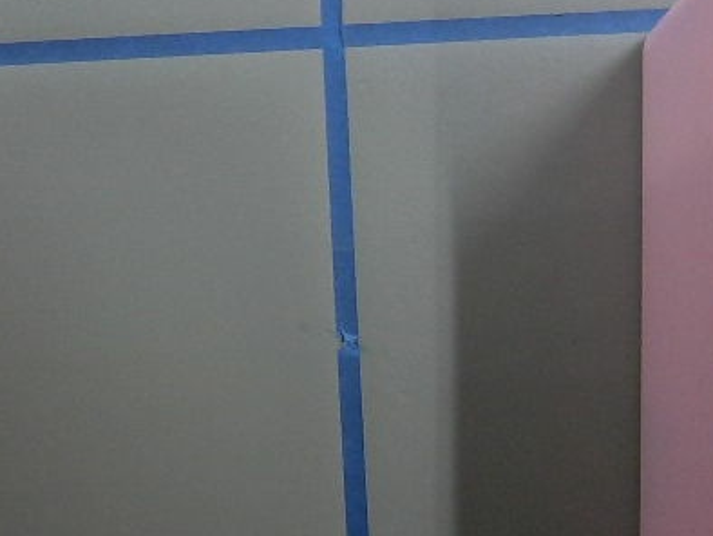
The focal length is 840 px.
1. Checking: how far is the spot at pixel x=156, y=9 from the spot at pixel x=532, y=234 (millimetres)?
Roughly 194 millimetres in a straight line.
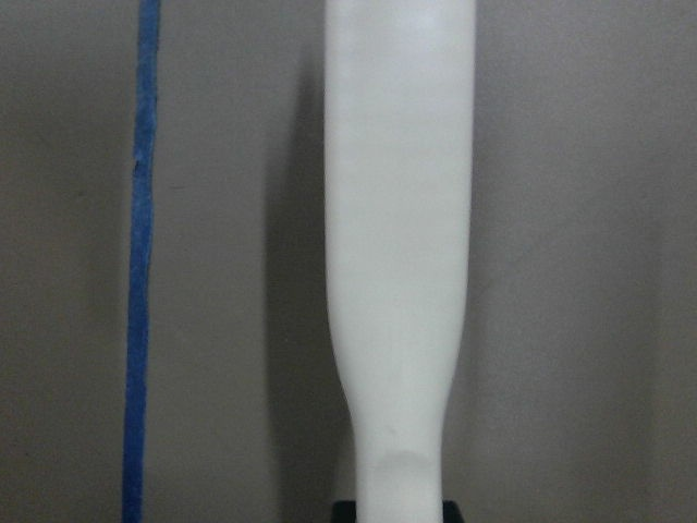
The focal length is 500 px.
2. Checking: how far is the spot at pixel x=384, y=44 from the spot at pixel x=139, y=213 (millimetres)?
Roughly 150 millimetres in a straight line.
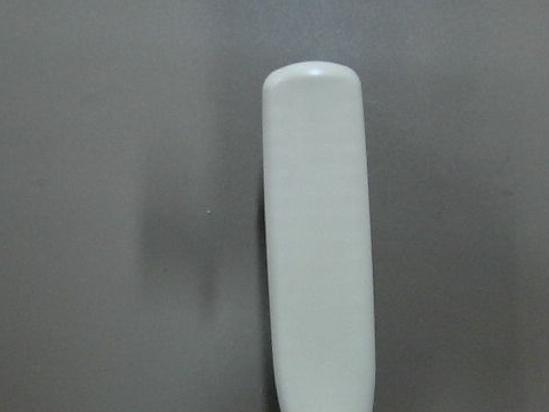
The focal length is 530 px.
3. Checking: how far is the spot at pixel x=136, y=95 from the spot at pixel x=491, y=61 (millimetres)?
Roughly 171 millimetres in a straight line.
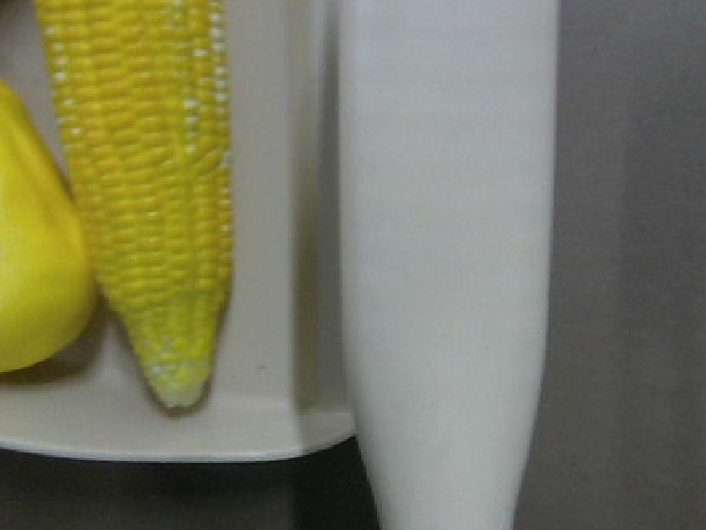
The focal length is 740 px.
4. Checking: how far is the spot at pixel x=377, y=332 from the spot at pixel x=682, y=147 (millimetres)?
Roughly 159 millimetres in a straight line.
